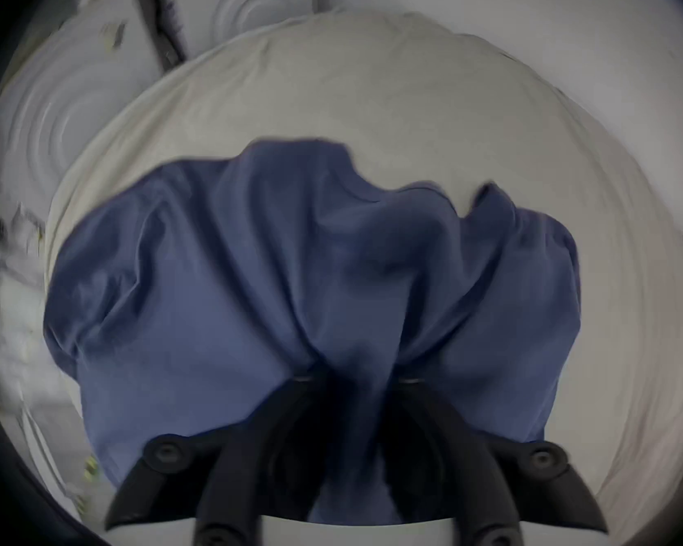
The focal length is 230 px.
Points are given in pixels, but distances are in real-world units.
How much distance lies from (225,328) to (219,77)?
0.318m

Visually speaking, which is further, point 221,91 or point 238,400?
point 221,91

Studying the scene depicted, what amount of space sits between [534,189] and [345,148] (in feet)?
0.545

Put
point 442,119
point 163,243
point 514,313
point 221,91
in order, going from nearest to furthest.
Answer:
point 514,313 → point 163,243 → point 442,119 → point 221,91

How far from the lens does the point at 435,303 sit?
112 millimetres

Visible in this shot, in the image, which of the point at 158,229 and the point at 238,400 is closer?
the point at 238,400

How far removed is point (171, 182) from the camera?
14.1 cm

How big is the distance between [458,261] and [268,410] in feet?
0.371

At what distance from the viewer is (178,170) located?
0.146m

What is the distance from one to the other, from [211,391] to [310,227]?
11.6cm

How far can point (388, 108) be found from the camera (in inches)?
6.73

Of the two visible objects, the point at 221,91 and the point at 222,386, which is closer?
the point at 222,386

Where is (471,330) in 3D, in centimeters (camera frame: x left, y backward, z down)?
(-7.0, -11.2, 3.2)

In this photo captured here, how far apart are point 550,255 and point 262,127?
24.4 centimetres

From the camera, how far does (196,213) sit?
0.133 m

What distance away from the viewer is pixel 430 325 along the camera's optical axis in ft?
0.361

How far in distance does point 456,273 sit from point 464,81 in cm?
28.2

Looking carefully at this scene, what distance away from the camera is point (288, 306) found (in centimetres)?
11.8

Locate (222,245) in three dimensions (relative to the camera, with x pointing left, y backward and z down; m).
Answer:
(0.072, -0.128, -0.016)

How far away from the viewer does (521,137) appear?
16.9 cm

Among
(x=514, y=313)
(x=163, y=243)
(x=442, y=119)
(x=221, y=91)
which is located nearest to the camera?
(x=514, y=313)

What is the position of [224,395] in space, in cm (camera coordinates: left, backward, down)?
(7.0, -11.6, 7.2)

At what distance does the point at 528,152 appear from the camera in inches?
6.37
